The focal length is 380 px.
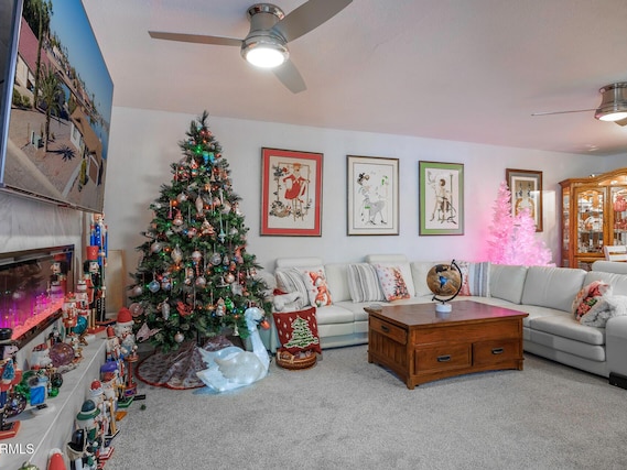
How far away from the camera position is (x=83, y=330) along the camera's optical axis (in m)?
2.21

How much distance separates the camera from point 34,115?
129 centimetres

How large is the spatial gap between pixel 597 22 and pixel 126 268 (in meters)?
4.38

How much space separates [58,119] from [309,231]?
10.9 ft

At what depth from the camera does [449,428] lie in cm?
232

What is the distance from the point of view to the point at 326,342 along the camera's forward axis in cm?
390

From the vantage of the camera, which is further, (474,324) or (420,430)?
(474,324)

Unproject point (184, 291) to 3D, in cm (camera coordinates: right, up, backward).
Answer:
(-108, -47, -313)

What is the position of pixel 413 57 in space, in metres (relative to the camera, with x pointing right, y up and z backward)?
(0.75, 1.32, -2.81)

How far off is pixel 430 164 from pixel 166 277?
387 cm

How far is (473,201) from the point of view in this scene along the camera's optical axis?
5.60 meters

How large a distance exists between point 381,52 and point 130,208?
293cm

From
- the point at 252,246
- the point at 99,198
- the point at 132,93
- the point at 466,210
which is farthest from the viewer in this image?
the point at 466,210

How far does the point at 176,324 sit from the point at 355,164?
2983 millimetres

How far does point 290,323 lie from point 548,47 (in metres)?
2.93

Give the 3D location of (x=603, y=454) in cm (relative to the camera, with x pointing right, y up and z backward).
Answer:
(157, -119, -205)

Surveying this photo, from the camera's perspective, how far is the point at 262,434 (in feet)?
7.40

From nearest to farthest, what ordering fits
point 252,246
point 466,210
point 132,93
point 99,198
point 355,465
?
1. point 355,465
2. point 99,198
3. point 132,93
4. point 252,246
5. point 466,210

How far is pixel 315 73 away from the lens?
307 cm

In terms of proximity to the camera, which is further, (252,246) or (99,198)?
(252,246)

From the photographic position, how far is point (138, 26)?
7.87ft

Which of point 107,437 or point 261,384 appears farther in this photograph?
point 261,384

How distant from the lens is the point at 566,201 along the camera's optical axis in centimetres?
608
